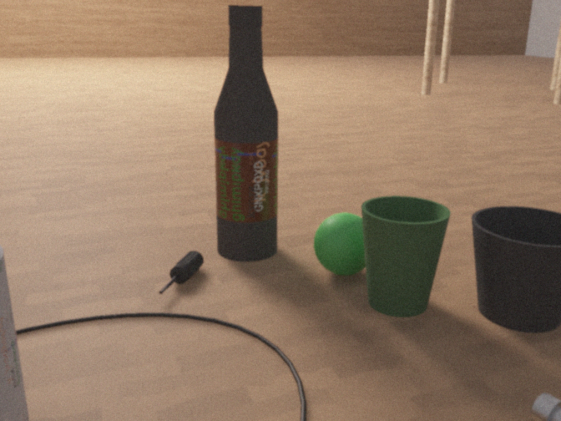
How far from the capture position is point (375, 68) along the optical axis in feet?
8.497

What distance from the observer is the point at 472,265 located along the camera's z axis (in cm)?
55.1

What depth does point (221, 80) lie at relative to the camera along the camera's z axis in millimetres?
2021

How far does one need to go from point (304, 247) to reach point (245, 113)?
156 millimetres

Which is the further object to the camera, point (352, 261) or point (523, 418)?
point (352, 261)

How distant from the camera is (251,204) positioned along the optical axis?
537 mm

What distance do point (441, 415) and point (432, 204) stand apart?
0.182 metres

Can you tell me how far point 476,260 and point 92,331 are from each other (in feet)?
0.974

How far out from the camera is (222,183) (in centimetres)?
53.9

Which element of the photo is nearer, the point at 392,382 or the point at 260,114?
the point at 392,382

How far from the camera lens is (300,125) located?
123.4 cm

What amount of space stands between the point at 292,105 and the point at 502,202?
2.772 feet

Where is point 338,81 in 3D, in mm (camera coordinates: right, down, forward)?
(208, -463, 2069)

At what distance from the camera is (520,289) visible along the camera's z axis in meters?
0.417

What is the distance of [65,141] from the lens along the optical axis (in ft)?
3.444

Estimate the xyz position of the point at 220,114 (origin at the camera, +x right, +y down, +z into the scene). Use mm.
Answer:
(-53, -85, 519)

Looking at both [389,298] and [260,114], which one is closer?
[389,298]

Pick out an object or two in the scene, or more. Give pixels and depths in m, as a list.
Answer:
- bottle (246,146): 0.519 m
- screwdriver (184,269): 0.502 m
- cup (528,271): 0.408 m
- ball (341,244): 0.497 m
